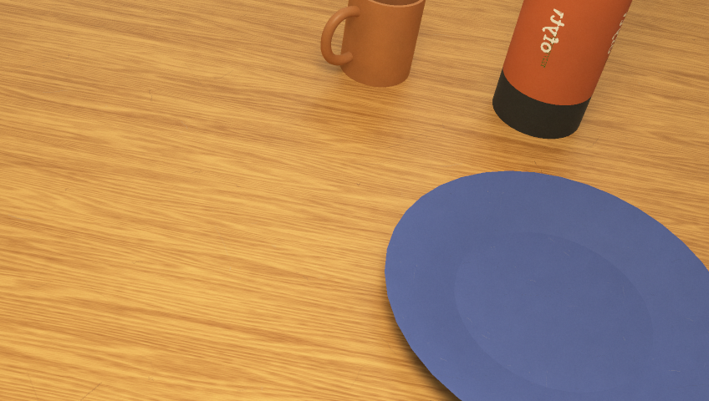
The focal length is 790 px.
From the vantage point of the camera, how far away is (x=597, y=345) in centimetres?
57.2

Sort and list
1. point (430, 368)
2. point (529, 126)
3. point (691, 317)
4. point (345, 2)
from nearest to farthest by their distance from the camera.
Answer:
1. point (430, 368)
2. point (691, 317)
3. point (529, 126)
4. point (345, 2)

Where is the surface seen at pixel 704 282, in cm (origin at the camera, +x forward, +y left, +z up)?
(61.1, -26.9, -6.3)

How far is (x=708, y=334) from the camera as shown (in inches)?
22.76

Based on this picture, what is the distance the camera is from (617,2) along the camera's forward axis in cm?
65.4

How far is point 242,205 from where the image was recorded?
63.0 centimetres

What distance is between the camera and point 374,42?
29.09 inches

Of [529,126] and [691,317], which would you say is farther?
[529,126]

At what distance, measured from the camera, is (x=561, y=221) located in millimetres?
656

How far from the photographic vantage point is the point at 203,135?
685 mm

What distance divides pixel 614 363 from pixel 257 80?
0.408 metres

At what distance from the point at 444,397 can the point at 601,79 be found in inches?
17.77

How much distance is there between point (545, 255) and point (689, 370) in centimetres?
13.5

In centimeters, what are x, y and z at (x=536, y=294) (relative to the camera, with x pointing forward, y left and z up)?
(59.9, -13.7, -7.1)

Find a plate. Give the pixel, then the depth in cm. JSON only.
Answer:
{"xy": [548, 293], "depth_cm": 60.2}

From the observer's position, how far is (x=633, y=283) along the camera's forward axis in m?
0.621

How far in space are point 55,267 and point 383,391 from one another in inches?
9.69

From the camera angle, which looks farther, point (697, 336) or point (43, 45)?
point (43, 45)

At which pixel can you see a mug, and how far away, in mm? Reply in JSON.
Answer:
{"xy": [375, 40], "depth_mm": 737}
